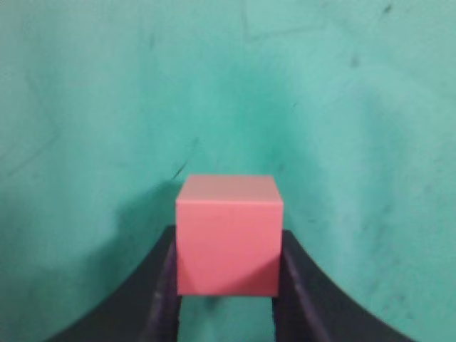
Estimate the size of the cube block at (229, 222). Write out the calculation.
True size: about 4.3 cm
Edge pixels: (228, 295), (230, 176)
Size in the image = sqrt((230 - 228)^2 + (295 - 176)^2) = 119 px
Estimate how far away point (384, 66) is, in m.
0.154
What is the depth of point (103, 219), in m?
0.163
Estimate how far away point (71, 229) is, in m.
0.164
